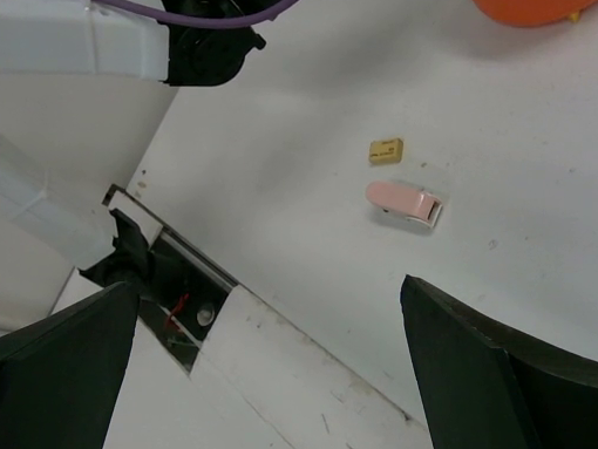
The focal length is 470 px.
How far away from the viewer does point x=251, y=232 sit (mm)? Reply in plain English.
Along the camera's viewing axis, point x=251, y=232 is 582 mm out.
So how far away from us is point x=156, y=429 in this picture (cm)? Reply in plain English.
From where the picture was taken, point x=156, y=429 is about 57.6 cm away.
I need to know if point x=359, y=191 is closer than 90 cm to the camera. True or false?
True.
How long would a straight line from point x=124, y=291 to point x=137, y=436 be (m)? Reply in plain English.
The direct distance between point x=124, y=291 and point x=137, y=436 works out to 0.548 m.
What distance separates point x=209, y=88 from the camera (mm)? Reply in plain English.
Measured from the camera, point x=209, y=88 is 756 mm away.
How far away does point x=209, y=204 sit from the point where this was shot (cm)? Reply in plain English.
Point x=209, y=204 lies at roughly 65.6 cm from the camera.
